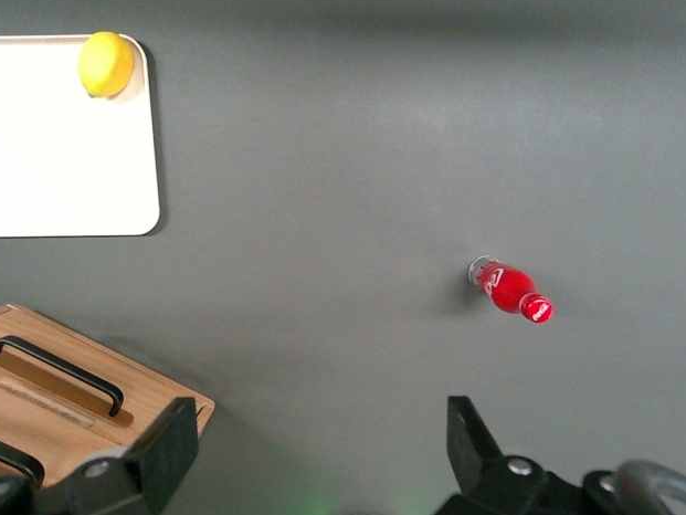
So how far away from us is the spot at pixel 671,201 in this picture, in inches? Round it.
24 in
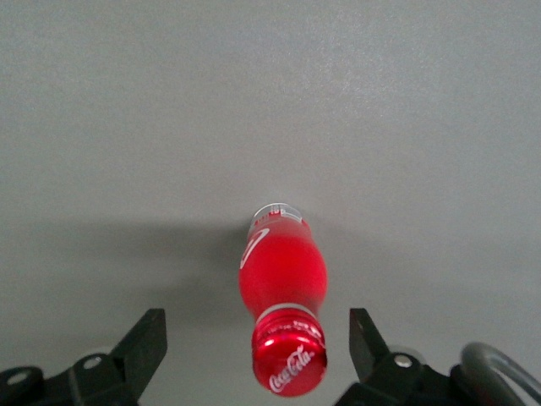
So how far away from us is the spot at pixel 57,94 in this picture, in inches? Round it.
10 in
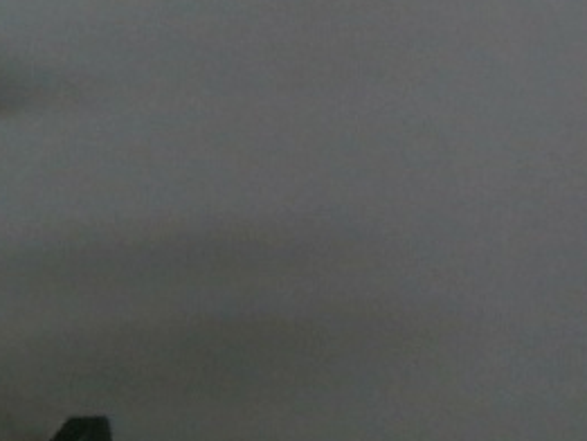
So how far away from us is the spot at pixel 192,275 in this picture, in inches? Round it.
24 in
